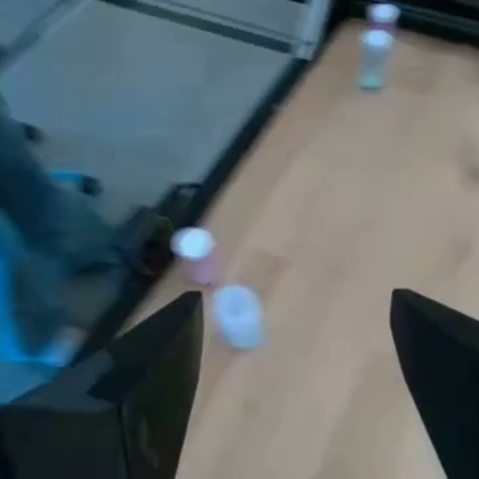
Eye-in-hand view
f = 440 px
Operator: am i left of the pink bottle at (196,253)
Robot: no
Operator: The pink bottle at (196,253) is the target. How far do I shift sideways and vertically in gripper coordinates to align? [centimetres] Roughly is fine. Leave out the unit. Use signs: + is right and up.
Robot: [-6, -7]
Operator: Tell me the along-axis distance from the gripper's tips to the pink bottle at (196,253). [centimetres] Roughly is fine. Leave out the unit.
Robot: 22
